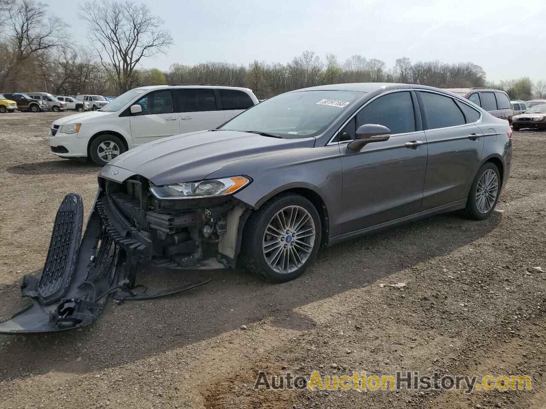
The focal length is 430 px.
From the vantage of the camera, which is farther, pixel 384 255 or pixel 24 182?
pixel 24 182

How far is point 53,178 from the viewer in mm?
8570

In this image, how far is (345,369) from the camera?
266cm

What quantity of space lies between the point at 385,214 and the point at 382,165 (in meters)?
0.52

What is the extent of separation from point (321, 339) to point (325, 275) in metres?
1.08

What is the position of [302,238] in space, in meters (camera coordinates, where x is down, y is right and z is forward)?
(0.31, 0.26, 3.88)

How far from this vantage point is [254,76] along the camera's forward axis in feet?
251

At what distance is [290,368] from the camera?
8.75ft

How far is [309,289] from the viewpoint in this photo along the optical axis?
146 inches

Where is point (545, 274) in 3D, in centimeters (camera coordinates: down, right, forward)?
(65, 256, 407)

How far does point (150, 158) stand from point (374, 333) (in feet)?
7.61

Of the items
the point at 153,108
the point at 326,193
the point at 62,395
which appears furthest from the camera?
the point at 153,108

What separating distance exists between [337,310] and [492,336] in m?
1.09

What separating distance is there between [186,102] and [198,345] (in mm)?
8265

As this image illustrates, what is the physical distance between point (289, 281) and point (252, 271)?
14.6 inches

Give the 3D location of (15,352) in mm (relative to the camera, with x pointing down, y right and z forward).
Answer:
(948, -1652, 2785)

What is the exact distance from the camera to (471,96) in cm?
1315

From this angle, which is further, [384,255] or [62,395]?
[384,255]

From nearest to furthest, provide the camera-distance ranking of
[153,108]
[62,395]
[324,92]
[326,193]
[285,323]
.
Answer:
[62,395] < [285,323] < [326,193] < [324,92] < [153,108]

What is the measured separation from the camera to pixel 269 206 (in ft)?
11.7

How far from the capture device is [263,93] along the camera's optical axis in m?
65.9

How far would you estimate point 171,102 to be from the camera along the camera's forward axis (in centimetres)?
1016

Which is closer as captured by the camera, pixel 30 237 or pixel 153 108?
pixel 30 237
